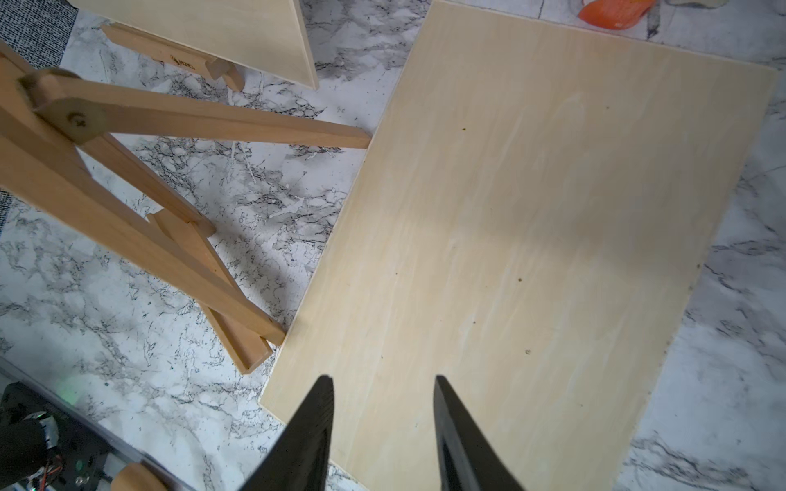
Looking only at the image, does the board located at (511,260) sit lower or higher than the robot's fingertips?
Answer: higher
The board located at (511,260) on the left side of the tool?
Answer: no
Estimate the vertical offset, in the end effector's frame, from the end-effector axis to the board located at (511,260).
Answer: down 43 millimeters
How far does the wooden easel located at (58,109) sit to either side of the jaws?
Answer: left 150 millimeters
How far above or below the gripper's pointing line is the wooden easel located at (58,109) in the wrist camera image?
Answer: up 81 millimeters
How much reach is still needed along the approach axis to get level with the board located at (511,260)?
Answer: 159 millimeters
